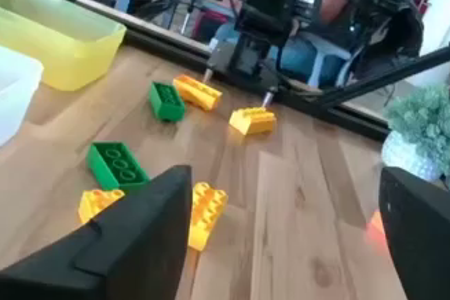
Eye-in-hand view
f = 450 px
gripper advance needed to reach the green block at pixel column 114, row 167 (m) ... 0.245
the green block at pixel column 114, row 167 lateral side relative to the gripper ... left
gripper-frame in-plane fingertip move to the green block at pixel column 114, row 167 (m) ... left by 0.130, then down by 0.120
